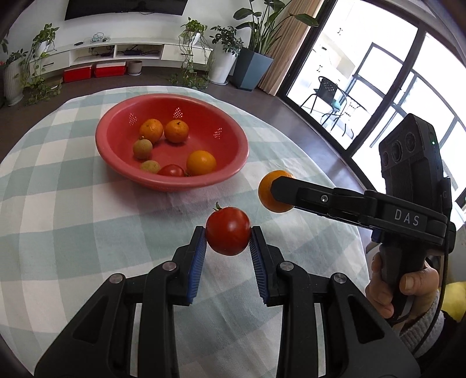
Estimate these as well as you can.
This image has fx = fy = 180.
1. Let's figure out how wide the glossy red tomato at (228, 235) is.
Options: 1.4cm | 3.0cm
3.0cm
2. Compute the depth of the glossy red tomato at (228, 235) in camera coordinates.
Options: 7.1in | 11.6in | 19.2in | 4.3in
4.3in
